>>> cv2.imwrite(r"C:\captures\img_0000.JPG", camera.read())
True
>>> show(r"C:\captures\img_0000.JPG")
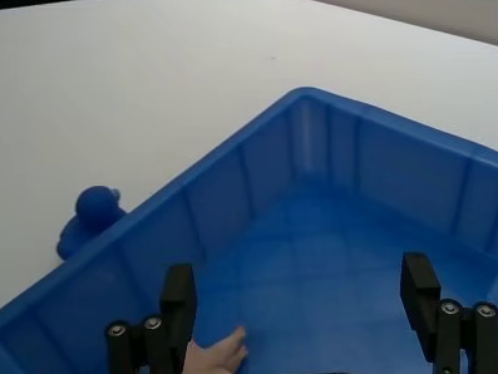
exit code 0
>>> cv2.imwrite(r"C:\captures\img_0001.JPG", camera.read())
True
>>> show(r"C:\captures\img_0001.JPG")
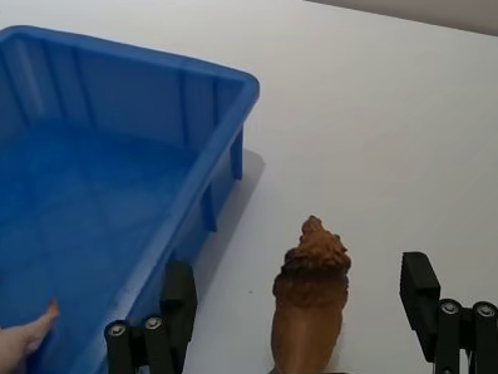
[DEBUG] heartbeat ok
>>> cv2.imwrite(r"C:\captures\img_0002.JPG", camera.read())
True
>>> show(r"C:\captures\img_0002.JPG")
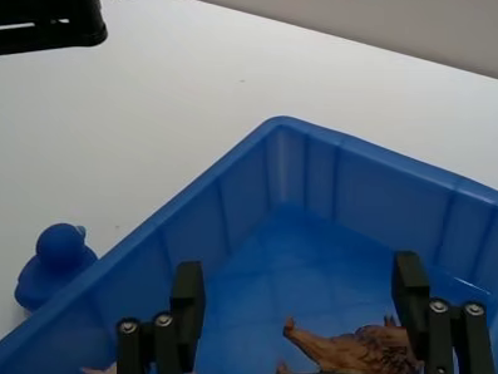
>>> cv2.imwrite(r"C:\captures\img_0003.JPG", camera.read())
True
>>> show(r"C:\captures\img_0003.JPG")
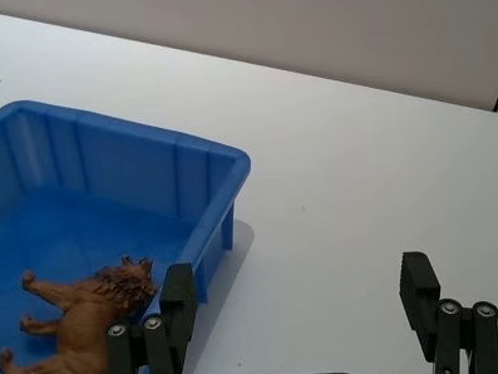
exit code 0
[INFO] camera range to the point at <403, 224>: 38 cm.
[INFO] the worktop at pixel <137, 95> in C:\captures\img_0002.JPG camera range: 49 cm.
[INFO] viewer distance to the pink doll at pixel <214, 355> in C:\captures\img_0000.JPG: 25 cm.
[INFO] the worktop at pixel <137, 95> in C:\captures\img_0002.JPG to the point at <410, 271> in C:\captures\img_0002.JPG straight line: 39 cm.
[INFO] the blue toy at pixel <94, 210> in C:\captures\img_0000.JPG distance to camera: 33 cm.
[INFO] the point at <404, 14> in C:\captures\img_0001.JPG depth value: 51 cm.
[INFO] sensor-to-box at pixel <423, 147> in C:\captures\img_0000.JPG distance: 29 cm.
